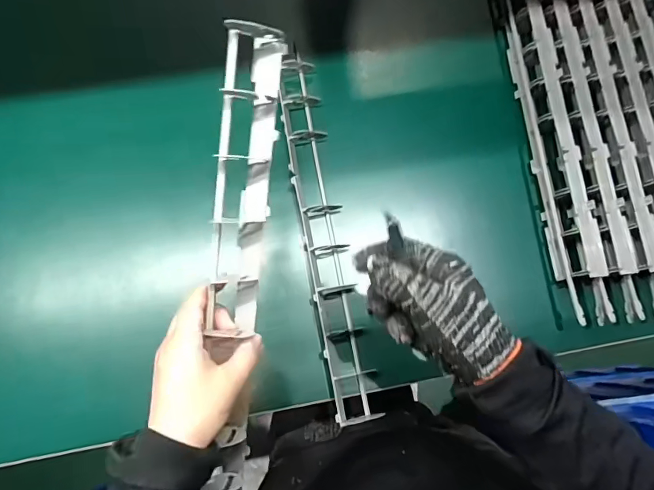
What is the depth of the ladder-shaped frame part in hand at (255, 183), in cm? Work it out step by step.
Opposite edges: (257, 23), (233, 339)
Real span ≈ 25.2 cm
Span in the image = √((257 - 233)² + (339 - 23)²) = 317 px
Focal length ≈ 440 px
Depth = focal length × real span / span in the image = 440 × 25.2 / 317 = 35.0 cm
